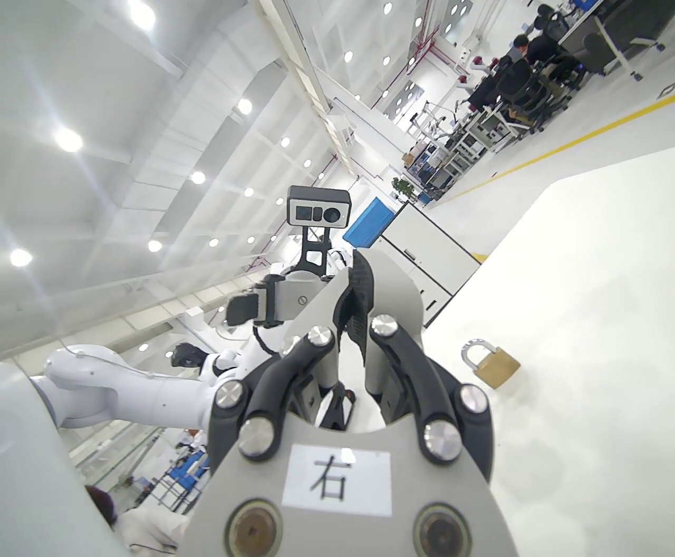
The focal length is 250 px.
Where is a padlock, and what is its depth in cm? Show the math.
Pixel: (498, 366)
Opposite edges: (476, 375), (498, 347)
Size in pixels = √((498 − 476)² + (375 − 347)²) = 36 px
Real size ≈ 4.2 cm
Distance = focal length × real size / size in pixels = 250 × 4.2 / 36 = 29.2 cm
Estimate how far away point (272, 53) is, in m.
3.314
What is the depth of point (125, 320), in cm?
435.1
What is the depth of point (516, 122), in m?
4.104
